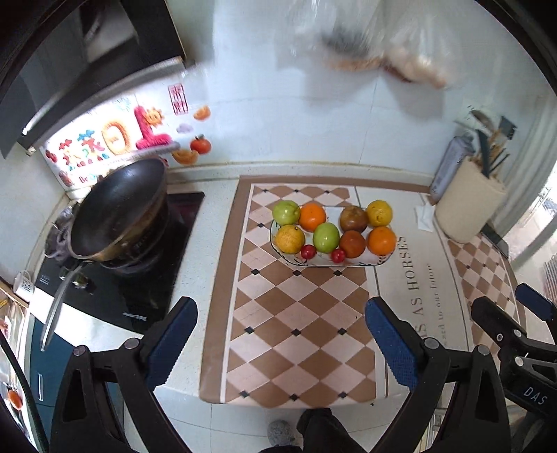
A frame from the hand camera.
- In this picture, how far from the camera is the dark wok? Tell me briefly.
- Maybe 45.2cm.
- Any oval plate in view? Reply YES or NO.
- YES.
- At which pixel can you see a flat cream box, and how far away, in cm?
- I don't see any flat cream box in this image.
